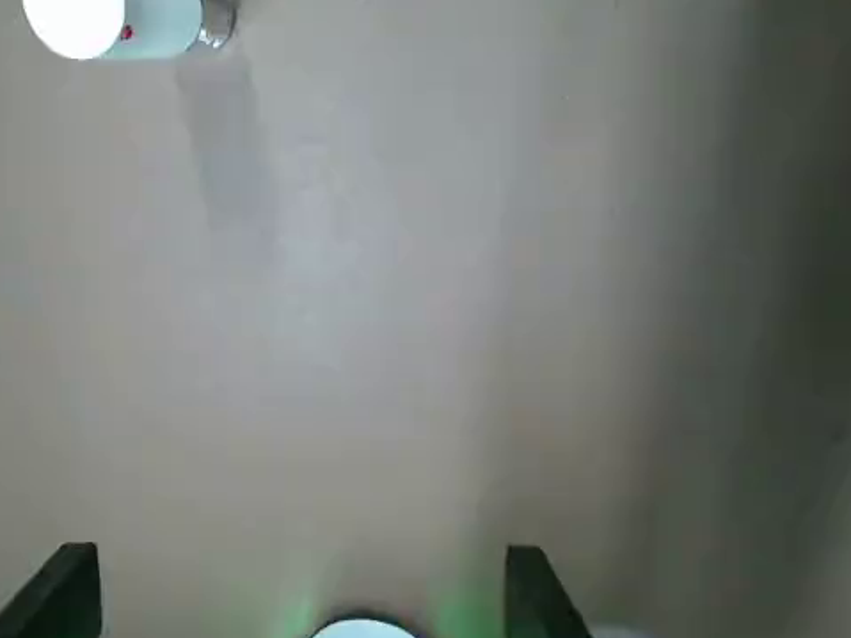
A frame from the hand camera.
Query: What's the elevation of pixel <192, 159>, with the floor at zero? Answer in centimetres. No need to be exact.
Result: Its height is 0 cm.
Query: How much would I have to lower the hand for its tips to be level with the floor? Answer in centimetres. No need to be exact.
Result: I'd estimate 43 cm.
